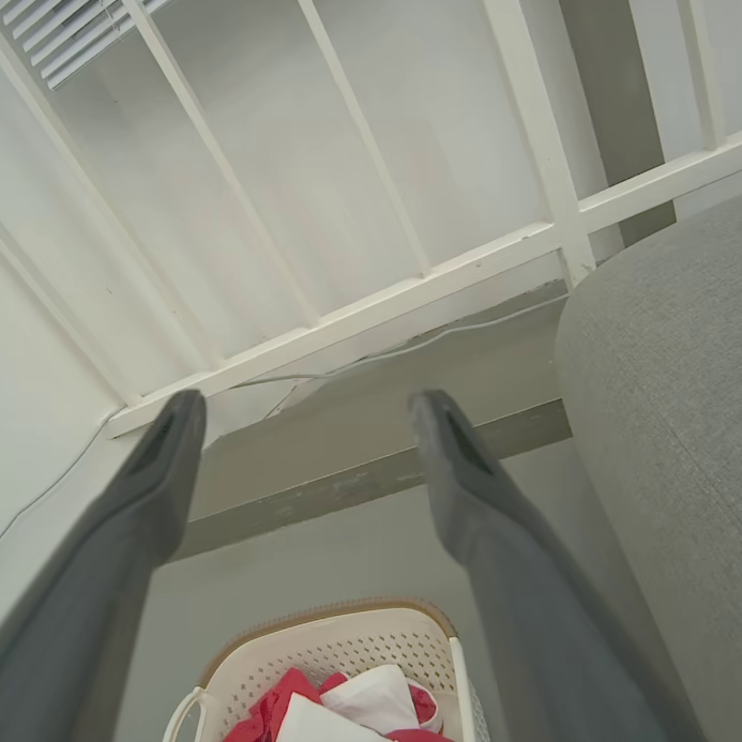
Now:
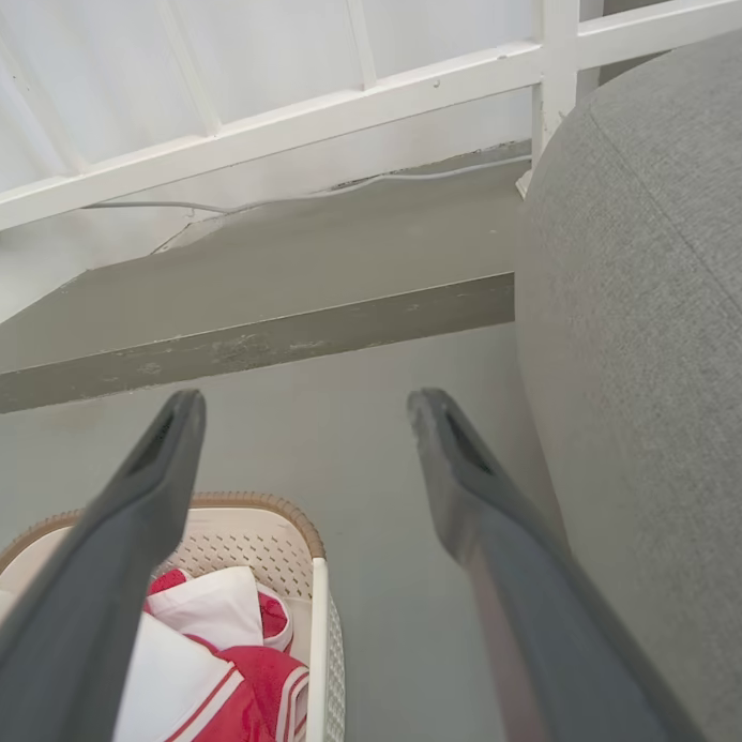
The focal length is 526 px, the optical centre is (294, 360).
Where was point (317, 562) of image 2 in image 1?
[453, 642]
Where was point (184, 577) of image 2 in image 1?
[346, 678]
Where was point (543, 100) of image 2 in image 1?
[566, 258]
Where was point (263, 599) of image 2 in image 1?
[414, 690]
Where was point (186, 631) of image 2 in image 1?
[357, 721]
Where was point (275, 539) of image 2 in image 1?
[416, 634]
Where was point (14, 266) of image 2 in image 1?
hidden
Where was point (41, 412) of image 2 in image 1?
[198, 560]
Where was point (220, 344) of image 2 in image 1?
[340, 484]
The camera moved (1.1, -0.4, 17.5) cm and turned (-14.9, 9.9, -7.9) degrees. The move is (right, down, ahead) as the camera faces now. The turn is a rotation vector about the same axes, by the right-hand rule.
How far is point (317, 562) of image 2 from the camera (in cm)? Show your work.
In image 1: (453, 642)
Lens distortion: small
Without the rotation = (453, 642) rotated by (14.9, -9.9, 7.9) degrees = (321, 490)
Disparity in y = 490 - 562 = -72 px
Pixels from centre = 490 - 360 = 130 px
Depth = (focal length * move down - pixels from centre * move ahead) / disparity = (526 * (-0.4) - 130 * 17.5) / (-72) = (-210.4 - 2275) / (-72) = -2485.4 / (-72) = 34.5 cm
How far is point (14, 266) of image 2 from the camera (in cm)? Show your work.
In image 1: hidden, so can't triangulate
Depth: about 86.7 cm
